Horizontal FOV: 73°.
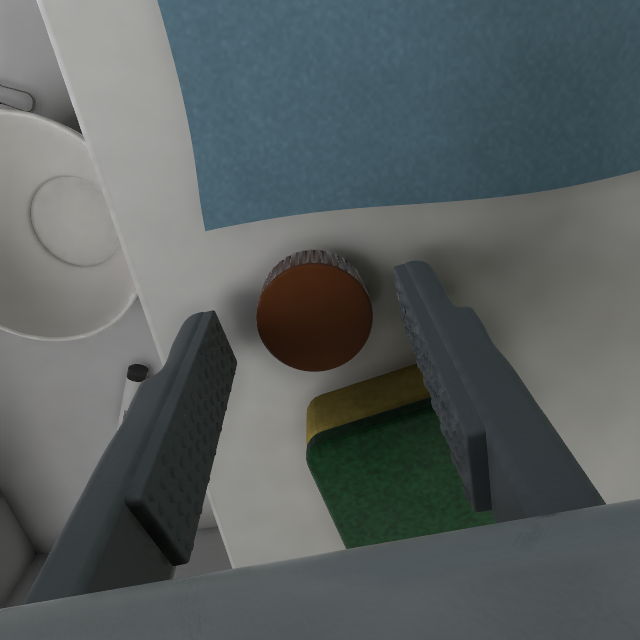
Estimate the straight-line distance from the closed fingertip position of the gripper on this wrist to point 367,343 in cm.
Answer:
2.9

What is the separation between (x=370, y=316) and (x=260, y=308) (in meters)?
0.035

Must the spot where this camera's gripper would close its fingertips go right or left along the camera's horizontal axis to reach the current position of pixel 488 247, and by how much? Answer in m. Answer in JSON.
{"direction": "right", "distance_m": 0.062}

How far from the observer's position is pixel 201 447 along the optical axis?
0.339 ft

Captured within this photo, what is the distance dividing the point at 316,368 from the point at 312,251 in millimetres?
39

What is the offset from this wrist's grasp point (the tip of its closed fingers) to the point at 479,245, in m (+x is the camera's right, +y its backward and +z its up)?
(0.058, -0.002, 0.021)

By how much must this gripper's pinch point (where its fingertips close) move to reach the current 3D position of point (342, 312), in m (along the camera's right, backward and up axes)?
(0.010, 0.012, -0.003)

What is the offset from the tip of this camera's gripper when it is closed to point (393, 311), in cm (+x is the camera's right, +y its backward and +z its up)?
(3.0, -1.0, -0.2)

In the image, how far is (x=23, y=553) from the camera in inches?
17.78

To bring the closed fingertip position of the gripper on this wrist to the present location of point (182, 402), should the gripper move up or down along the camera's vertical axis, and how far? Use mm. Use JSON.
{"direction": "down", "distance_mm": 25}

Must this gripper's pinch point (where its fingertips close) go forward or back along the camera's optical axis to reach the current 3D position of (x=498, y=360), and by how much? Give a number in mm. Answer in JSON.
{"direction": "back", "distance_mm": 64}

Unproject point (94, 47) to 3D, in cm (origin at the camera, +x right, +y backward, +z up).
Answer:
(-6.5, -12.4, 7.9)

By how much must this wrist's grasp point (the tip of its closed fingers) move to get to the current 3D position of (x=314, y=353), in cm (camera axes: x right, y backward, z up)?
(0.1, 0.7, -1.6)

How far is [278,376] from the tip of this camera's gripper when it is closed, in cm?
3.5

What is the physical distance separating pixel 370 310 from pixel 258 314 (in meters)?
0.035

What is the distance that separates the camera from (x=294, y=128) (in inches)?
5.21

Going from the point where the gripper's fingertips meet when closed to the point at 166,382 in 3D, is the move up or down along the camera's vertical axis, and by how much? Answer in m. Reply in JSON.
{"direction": "down", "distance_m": 0.020}

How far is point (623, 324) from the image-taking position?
16.0 cm

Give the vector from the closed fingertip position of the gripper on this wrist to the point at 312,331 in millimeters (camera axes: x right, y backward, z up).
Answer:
(1, 10, -9)

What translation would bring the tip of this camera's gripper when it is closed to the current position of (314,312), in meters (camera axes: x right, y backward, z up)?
(0.001, 0.012, -0.003)
